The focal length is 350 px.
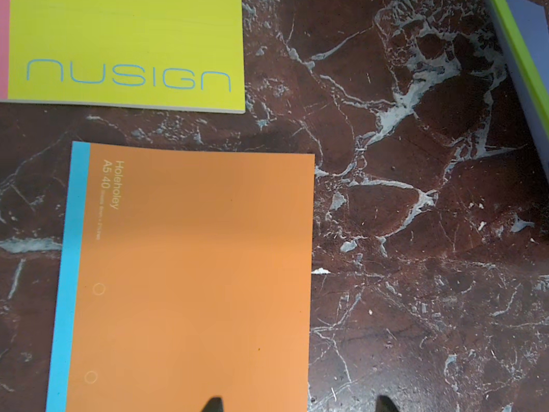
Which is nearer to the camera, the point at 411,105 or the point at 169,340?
the point at 169,340

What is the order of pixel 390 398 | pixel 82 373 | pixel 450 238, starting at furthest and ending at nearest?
pixel 450 238 → pixel 390 398 → pixel 82 373

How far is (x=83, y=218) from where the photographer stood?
0.719 ft

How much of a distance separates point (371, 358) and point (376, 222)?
0.092 meters

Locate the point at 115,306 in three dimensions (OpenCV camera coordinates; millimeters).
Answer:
(-94, 56, 215)

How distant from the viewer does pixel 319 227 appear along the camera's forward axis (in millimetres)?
249

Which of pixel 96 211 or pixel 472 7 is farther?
pixel 472 7

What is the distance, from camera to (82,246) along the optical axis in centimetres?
21.8

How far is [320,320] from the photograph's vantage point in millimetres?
242

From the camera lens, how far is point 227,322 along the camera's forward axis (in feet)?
0.698

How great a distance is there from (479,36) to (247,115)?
21.6cm

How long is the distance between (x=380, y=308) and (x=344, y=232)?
59 mm

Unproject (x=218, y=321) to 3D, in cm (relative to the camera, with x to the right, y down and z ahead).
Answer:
(-3.3, 6.6, 21.4)

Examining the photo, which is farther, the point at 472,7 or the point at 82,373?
the point at 472,7

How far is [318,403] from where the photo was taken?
0.236m

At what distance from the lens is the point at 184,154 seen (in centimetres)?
22.9

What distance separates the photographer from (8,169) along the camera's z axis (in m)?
0.218

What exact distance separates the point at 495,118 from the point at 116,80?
0.968ft

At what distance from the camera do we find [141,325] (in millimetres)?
215

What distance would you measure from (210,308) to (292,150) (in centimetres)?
11.5

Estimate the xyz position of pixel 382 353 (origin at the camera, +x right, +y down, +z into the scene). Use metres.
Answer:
(0.079, 0.101, 0.248)

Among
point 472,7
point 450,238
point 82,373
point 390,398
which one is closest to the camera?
point 82,373

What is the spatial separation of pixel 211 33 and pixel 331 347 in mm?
220
